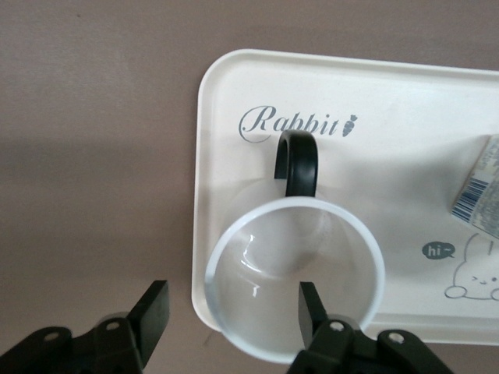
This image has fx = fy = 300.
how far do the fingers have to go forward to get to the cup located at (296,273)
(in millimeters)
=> approximately 82 mm
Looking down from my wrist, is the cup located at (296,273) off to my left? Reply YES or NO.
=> NO
